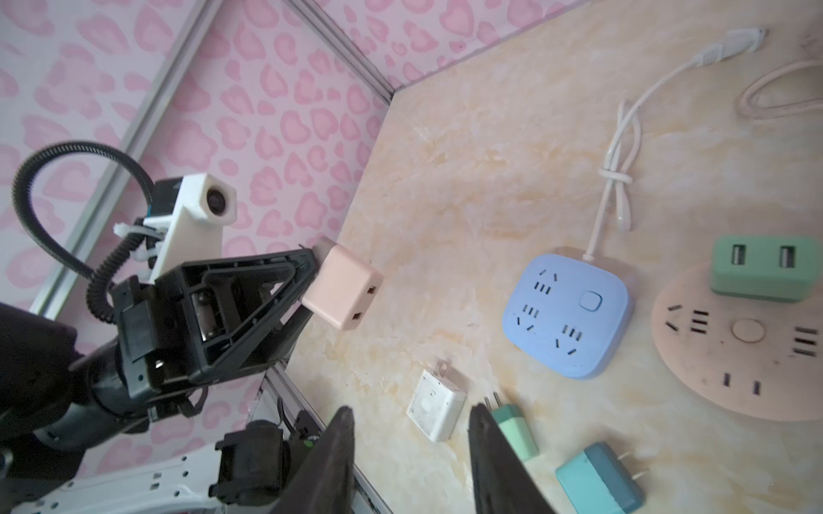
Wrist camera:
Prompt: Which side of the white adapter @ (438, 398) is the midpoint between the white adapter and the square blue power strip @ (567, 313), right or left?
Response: right

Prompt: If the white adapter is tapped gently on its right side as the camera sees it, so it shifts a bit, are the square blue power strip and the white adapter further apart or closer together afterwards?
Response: further apart

